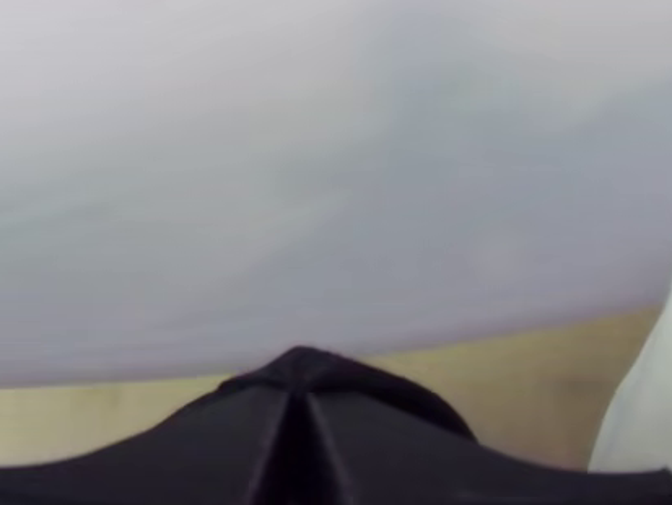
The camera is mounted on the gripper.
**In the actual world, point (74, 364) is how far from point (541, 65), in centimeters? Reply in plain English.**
The straight-line distance between point (74, 364) and point (541, 65) is 46.7 centimeters.

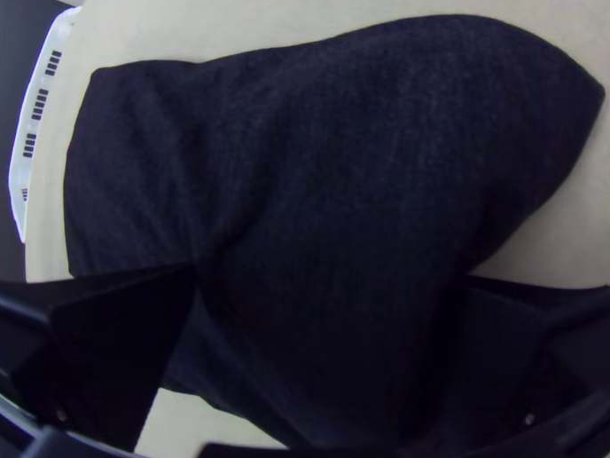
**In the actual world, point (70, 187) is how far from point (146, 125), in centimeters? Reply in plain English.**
The straight-line distance between point (70, 187) and point (146, 125) is 11.8 centimeters.

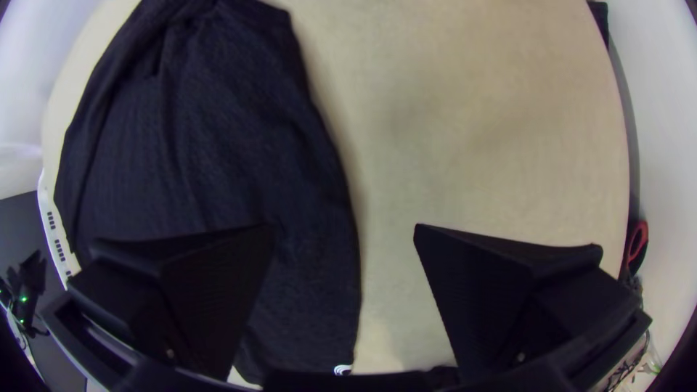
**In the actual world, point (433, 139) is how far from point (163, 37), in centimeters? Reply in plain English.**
The straight-line distance between point (433, 139) and point (163, 37) is 26.6 centimeters.

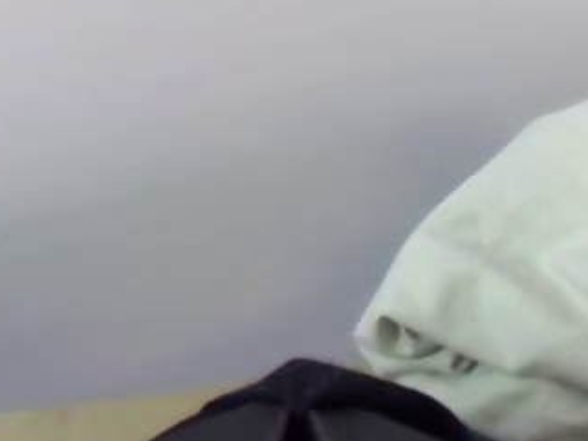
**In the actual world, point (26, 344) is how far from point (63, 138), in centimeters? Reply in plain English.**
The straight-line distance between point (26, 344) and point (63, 138) is 21.7 centimeters.

